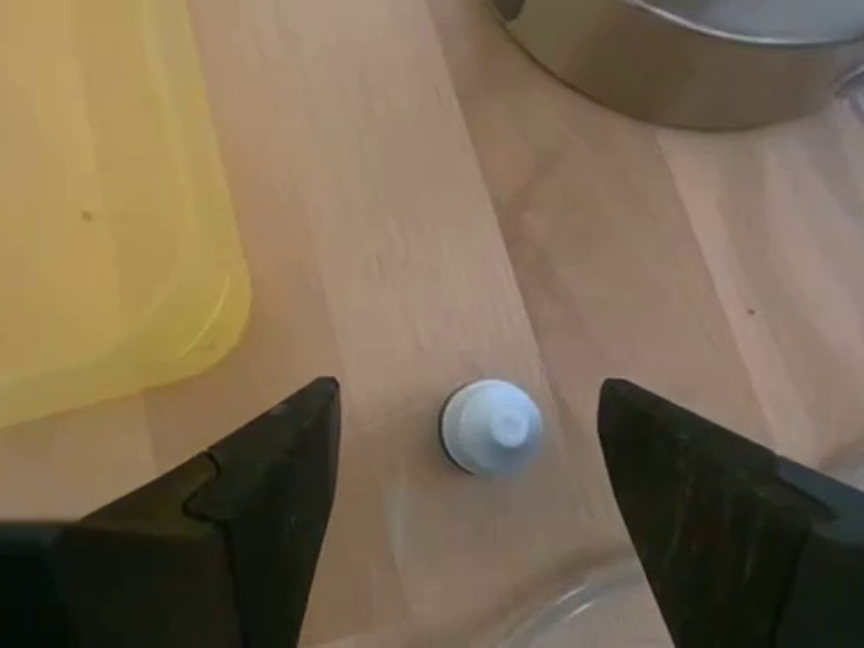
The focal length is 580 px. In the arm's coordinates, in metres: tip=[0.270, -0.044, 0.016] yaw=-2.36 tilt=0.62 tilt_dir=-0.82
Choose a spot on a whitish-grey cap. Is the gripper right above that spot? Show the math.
Whitish-grey cap: at (494, 429)
Going straight down, the gripper lands at: (460, 430)
Error right in the image: about 0.007 m
Error up in the image: about 0.000 m
Image right, in the arm's axes = (cos(yaw), sin(yaw)) = (cos(-2.36), sin(-2.36)) = (-0.710, -0.704)
Image up, in the arm's axes = (-sin(yaw), cos(yaw)) = (0.704, -0.710)
Move = error right * image right + error up * image up = 0.007 * (-0.710, -0.704) + 0.000 * (0.704, -0.710) = (-0.005, -0.005) m
Goal = tip + move = (0.270, -0.044) + (-0.005, -0.005) = (0.265, -0.049) m
Length of the move = sqrt((-0.005)^2 + (-0.005)^2) = 0.007 m
Lined up (within 0.02 m)? 0.007 < 0.02, so yes
